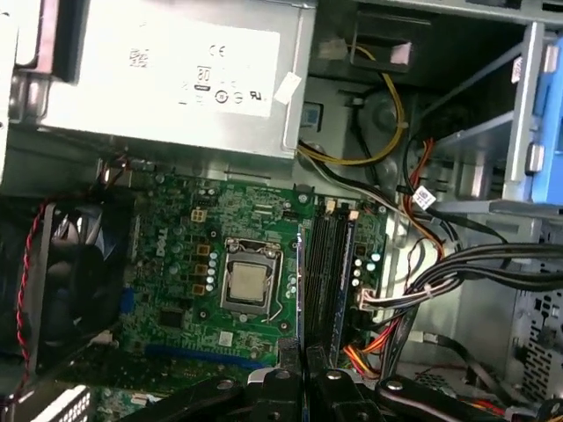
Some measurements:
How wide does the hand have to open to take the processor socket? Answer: roughly 5.0 centimetres
